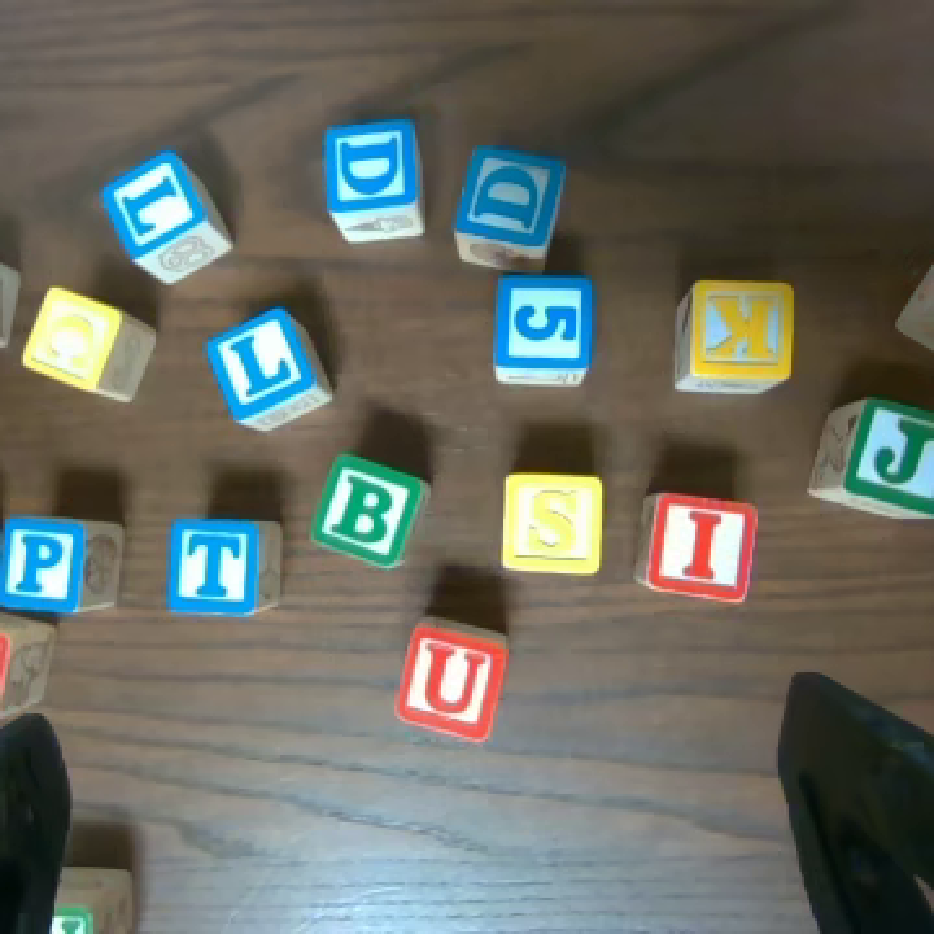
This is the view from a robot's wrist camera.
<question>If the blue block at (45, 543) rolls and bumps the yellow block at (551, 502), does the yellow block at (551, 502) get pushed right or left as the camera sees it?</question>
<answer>right</answer>
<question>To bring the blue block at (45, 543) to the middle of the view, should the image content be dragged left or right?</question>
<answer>right</answer>
